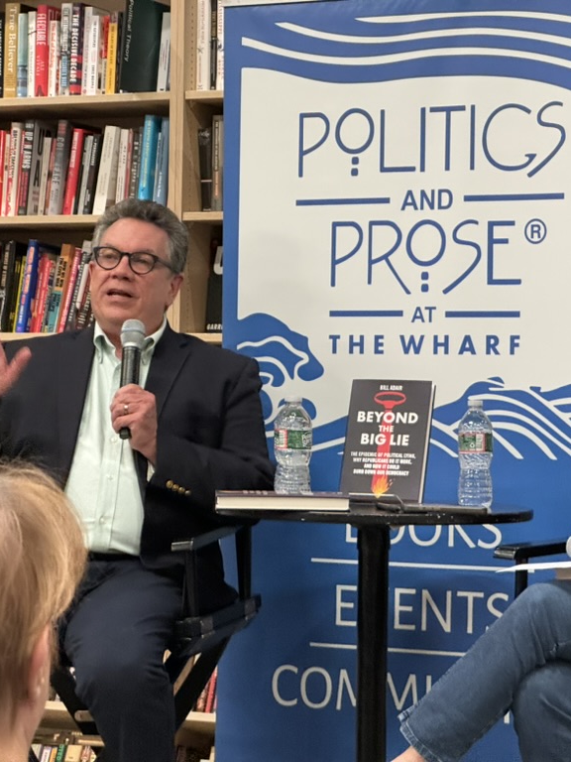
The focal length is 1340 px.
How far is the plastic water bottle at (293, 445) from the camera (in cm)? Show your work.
Edge pixels: (293, 396), (293, 494)
Actual size ≈ 22.8 cm
Size in the image = 494 - 396 = 98 px
Depth = focal length * actual size / size in the image = 1340 * 22.8 / 98 = 311.8 cm
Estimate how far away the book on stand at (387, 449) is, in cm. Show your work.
Edge pixels: (407, 379), (407, 503)
Actual size ≈ 26.7 cm
Size in the image = 503 - 379 = 124 px
Depth = focal length * actual size / size in the image = 1340 * 26.7 / 124 = 288.5 cm
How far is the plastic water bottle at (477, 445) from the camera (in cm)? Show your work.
Edge pixels: (474, 397), (477, 507)
Actual size ≈ 24.7 cm
Size in the image = sqrt((477 - 474)^2 + (507 - 397)^2) = 110 px
Depth = focal length * actual size / size in the image = 1340 * 24.7 / 110 = 300.9 cm
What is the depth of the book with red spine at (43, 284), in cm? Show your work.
Edge pixels: (48, 249), (35, 332)
Actual size ≈ 26.6 cm
Size in the image = sqrt((48 - 35)^2 + (332 - 249)^2) = 84 px
Depth = focal length * actual size / size in the image = 1340 * 26.6 / 84 = 424.3 cm
